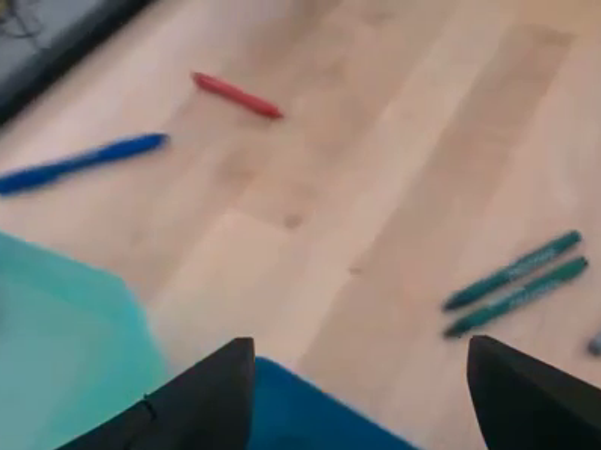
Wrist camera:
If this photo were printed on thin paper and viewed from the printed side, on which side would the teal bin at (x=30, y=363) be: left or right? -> left
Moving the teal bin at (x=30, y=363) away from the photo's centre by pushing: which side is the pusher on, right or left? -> right
